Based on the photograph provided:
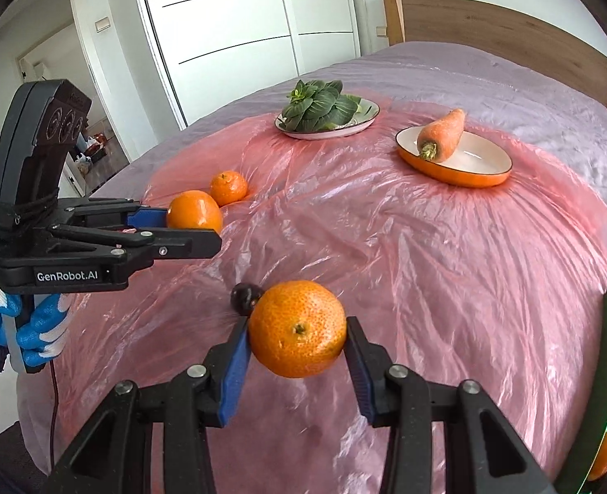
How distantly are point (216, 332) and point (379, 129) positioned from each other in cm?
37.5

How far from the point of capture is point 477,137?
0.301m

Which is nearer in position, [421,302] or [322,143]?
[421,302]

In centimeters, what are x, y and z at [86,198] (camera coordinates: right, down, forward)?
(-17.8, -4.3, 15.0)

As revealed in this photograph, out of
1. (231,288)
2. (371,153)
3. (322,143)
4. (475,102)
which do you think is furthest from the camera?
(475,102)

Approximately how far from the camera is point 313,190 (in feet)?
0.877

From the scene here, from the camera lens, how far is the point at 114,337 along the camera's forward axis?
177 millimetres

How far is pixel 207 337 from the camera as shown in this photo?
170mm

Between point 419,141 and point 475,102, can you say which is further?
point 475,102

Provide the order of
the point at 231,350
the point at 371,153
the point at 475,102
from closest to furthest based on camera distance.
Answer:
1. the point at 231,350
2. the point at 371,153
3. the point at 475,102

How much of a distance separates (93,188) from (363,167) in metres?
3.433

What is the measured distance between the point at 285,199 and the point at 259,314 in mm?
176

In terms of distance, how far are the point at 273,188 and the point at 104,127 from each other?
5.496m

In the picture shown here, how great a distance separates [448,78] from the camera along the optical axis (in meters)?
0.606

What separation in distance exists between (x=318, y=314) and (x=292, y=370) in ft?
0.086

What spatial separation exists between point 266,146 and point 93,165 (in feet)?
15.618

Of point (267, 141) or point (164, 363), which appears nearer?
point (164, 363)

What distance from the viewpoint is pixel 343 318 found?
10.6cm

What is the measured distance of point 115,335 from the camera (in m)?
0.179

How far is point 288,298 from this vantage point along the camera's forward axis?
105 mm

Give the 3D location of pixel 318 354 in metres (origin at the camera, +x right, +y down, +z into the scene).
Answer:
(0.006, 0.042, 0.095)

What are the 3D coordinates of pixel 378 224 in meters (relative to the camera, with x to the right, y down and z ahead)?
(0.065, -0.020, 0.213)

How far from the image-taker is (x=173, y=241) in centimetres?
13.0
